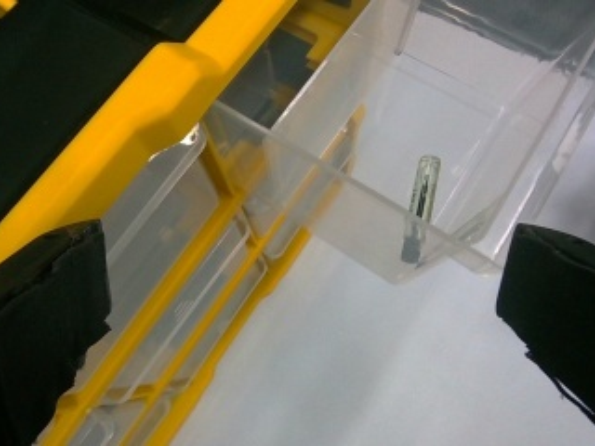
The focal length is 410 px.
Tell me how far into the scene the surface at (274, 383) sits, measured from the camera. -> 37.5 cm, roughly.
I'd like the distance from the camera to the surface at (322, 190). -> Roughly 13.5 cm from the viewpoint.
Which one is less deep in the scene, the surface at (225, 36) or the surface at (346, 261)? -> The surface at (225, 36) sits closer.
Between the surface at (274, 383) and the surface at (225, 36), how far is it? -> approx 32.8 cm
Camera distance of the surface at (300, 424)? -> About 36.4 cm from the camera.
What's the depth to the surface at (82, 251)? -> It's about 7.4 cm away.
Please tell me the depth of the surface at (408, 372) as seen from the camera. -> About 37.7 cm from the camera.
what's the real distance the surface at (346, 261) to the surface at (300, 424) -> Somewhere around 15.8 cm.
